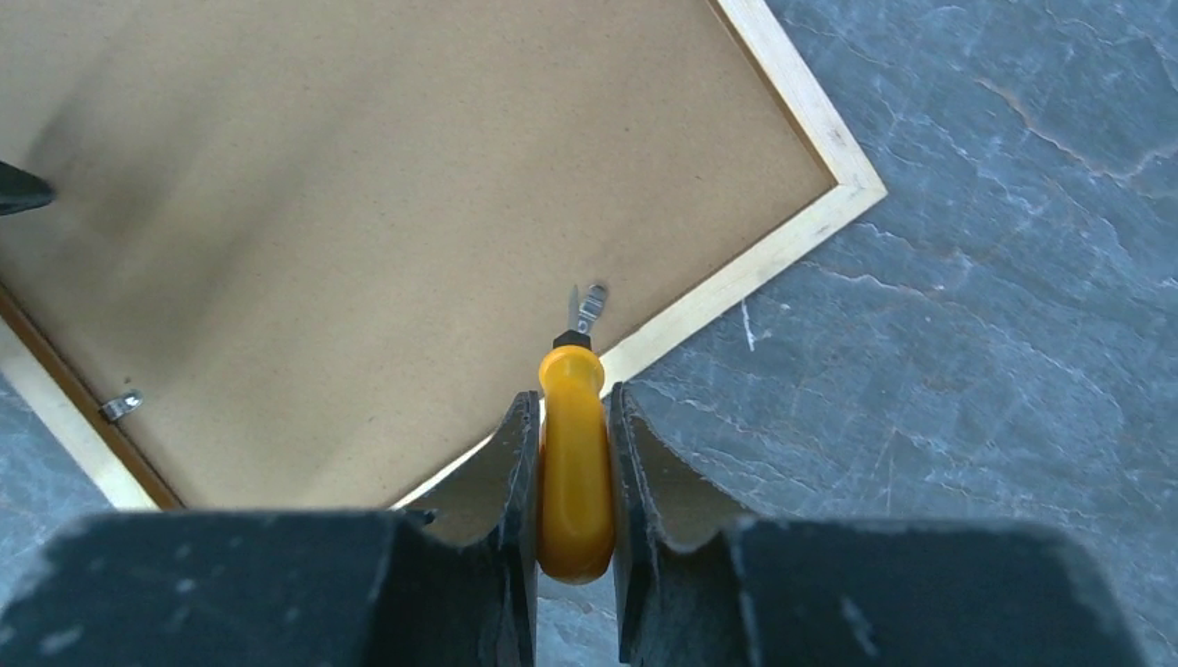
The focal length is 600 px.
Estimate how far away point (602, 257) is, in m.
0.254
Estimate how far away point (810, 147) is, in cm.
24.7
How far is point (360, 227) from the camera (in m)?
0.251
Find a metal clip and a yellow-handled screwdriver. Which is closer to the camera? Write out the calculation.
Metal clip: pixel (591, 303), depth ≈ 25.5 cm
Yellow-handled screwdriver: pixel (574, 466), depth ≈ 9.5 cm
Depths: 9.5 < 25.5
Closer to the camera: yellow-handled screwdriver
